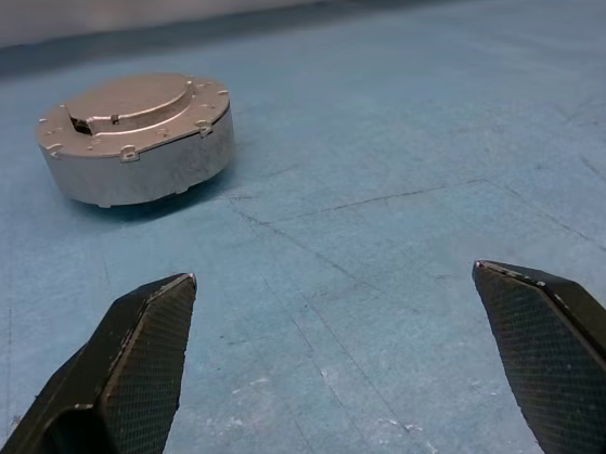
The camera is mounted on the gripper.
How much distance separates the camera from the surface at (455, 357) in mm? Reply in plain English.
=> Approximately 144 millimeters.
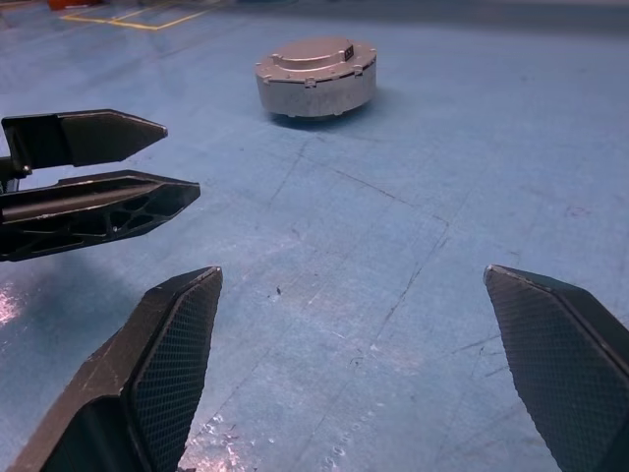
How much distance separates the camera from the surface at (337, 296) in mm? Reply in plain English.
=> Approximately 170 millimeters.
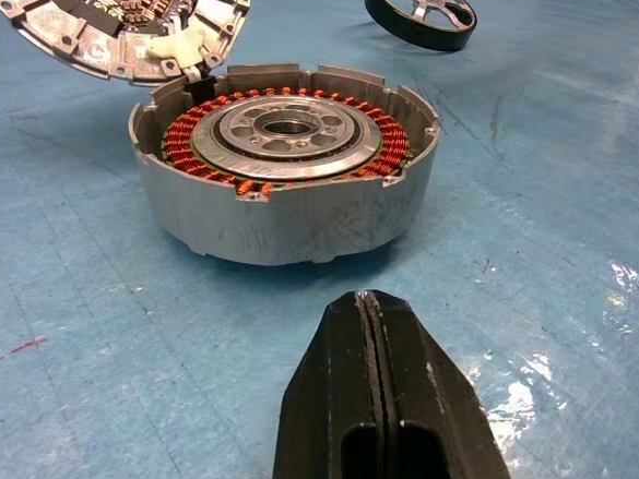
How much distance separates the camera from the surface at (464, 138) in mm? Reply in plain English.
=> Approximately 206 millimeters.
